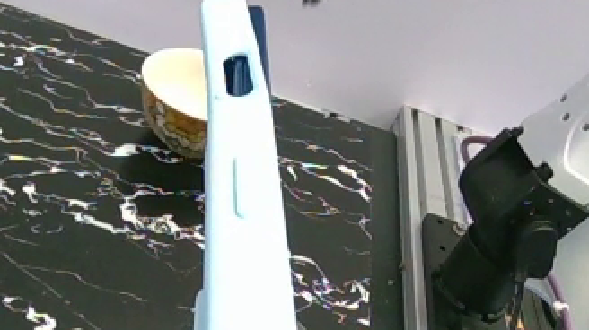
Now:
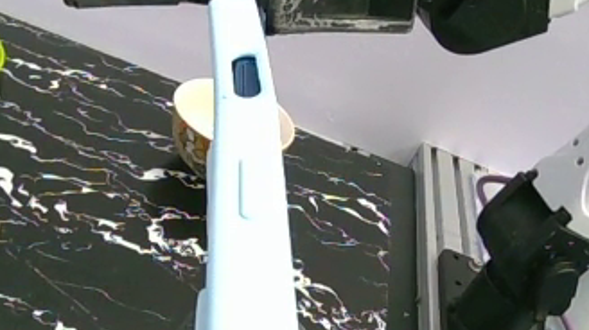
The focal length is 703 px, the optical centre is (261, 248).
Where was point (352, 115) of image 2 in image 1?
[330, 80]
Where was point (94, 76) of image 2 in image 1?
[60, 50]
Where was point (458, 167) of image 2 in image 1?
[441, 129]
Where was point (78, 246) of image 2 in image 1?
[48, 229]
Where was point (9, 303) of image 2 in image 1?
out of view
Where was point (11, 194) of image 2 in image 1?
out of view
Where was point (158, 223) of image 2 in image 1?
[132, 200]
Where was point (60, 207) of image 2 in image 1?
[28, 188]
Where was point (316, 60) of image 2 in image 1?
[291, 24]
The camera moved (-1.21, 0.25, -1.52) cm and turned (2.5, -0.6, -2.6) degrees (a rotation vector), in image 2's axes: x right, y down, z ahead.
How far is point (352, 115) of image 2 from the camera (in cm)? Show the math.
Same point in image 1: (330, 80)
Lens distortion: small
Without the rotation = (330, 80) rotated by (-2.5, 0.6, 2.6) degrees = (344, 115)
Parallax in x = 344 - 352 = -8 px, too small to triangulate
Estimated depth ≈ 86.0 cm
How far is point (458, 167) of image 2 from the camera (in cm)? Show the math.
Same point in image 1: (441, 129)
Lens distortion: small
Without the rotation = (441, 129) rotated by (-2.5, 0.6, 2.6) degrees = (452, 168)
Parallax in x = 452 - 458 = -6 px, too small to triangulate
Estimated depth ≈ 85.2 cm
